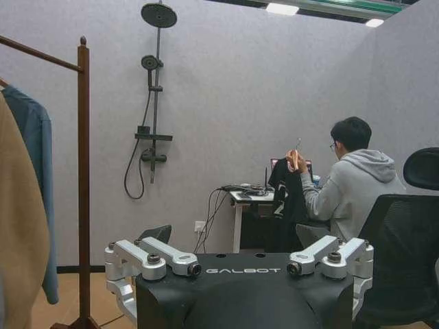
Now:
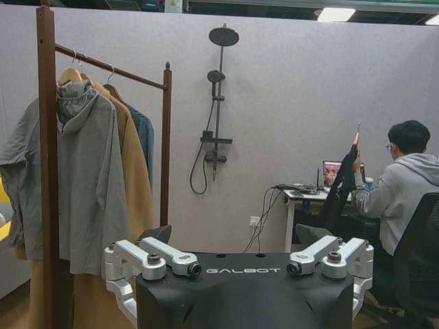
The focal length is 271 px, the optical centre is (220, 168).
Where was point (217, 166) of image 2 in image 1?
[155, 167]
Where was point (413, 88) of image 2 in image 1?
[355, 85]
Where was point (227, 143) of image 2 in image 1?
[166, 140]
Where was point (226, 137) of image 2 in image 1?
[165, 133]
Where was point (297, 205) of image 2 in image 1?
[245, 207]
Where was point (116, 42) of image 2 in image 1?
[23, 14]
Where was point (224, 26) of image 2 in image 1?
[160, 2]
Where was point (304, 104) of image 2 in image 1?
[250, 98]
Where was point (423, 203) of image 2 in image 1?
[379, 203]
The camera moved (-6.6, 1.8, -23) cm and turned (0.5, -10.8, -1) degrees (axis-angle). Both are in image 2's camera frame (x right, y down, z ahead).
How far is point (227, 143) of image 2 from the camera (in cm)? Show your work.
In image 1: (166, 140)
Lens distortion: small
Without the rotation = (166, 140) rotated by (-0.5, 10.8, 1) degrees = (218, 142)
Shift in x = 218 − 227 = -9 px, too small to triangulate
Estimated depth ≈ 222.4 cm
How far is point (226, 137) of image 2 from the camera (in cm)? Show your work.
In image 1: (165, 133)
Lens distortion: small
Without the rotation = (165, 133) rotated by (-0.5, 10.8, 1) degrees = (217, 136)
Shift in x = 217 − 226 = -9 px, too small to triangulate
Estimated depth ≈ 230.0 cm
